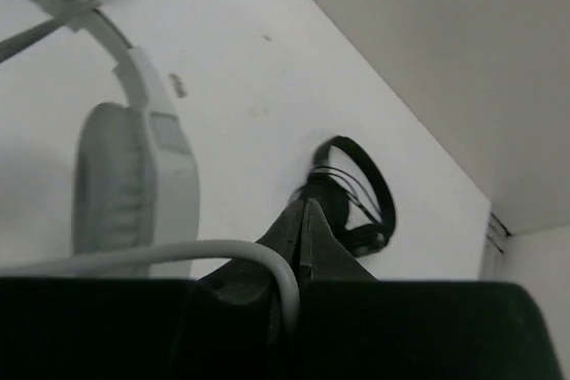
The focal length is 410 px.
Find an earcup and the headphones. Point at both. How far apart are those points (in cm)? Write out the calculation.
Earcup: pixel (114, 180), depth ~ 18.9 cm
Headphones: pixel (364, 240), depth ~ 47.0 cm
Difference across the image ~ 17.1 cm
Depth difference = 47.0 - 18.9 = 28.1 cm
Distance = sqrt(difference across the image**2 + depth difference**2) = sqrt(17.1**2 + 28.1**2) = 32.9 cm
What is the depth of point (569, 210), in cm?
72.6
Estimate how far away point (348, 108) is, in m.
0.63
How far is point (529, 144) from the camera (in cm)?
67.2
